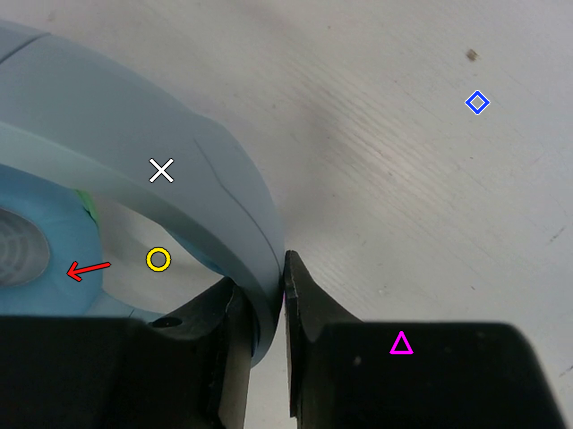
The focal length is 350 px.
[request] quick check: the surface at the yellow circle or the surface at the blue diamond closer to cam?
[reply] surface at the blue diamond
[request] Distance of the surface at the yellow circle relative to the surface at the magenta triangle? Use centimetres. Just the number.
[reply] 23.9
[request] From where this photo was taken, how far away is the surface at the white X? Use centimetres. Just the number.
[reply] 7.6
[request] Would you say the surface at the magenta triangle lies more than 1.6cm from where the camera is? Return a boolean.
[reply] True
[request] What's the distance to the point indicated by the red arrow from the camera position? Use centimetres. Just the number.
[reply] 17.2
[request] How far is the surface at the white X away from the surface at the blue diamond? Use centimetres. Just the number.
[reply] 20.1
